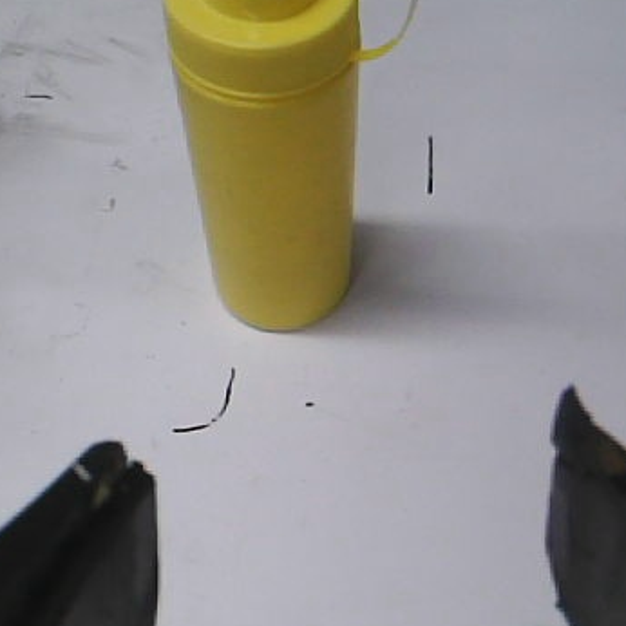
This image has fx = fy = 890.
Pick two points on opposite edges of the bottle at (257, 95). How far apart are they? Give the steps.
Actual span ≈ 5.8 cm
Edge pixels: (181, 110), (357, 77)
Span in the image = √((357 - 181)² + (110 - 77)²) = 179 px
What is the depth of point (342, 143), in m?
0.306
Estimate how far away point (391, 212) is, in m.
0.427
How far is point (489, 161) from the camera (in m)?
0.445
